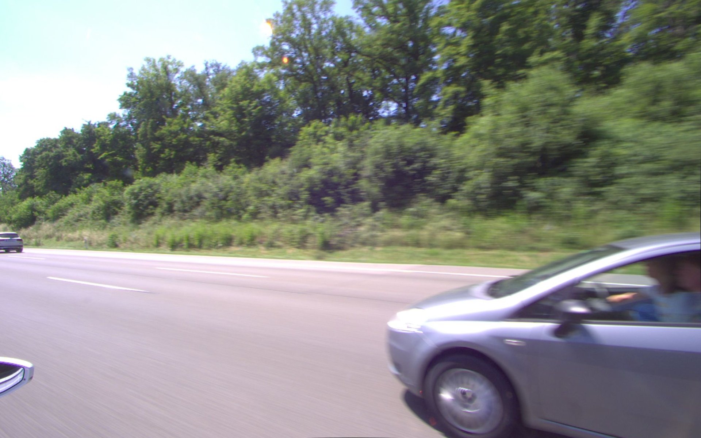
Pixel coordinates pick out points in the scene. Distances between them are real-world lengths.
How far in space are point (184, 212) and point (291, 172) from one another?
12.3 meters

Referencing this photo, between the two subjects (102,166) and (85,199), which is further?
(102,166)

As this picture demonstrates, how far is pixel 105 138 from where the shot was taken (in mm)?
58903

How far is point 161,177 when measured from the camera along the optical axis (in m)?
43.8

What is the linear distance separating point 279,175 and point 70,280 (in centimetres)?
2034

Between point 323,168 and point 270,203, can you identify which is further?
point 270,203

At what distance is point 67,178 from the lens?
59.0 meters

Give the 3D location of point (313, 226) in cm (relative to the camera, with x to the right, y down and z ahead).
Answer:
(-257, 6, 2445)

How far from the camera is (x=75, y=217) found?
1828 inches

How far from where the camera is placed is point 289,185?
95.9 feet

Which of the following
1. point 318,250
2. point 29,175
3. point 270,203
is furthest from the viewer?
point 29,175

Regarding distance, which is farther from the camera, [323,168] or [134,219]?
[134,219]

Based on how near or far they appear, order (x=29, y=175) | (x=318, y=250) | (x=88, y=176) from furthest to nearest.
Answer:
1. (x=29, y=175)
2. (x=88, y=176)
3. (x=318, y=250)

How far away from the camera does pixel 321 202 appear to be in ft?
86.3

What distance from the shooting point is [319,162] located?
2706 centimetres

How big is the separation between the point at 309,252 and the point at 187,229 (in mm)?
12438

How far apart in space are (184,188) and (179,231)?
7217mm

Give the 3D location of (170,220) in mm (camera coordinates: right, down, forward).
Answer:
(-17596, -489, 34911)

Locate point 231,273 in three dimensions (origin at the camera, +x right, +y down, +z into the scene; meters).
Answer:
(-4.34, 1.65, 13.00)

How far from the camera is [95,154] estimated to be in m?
59.9

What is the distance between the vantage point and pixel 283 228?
26.1m

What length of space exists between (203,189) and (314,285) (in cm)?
2842

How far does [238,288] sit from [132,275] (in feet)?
17.6
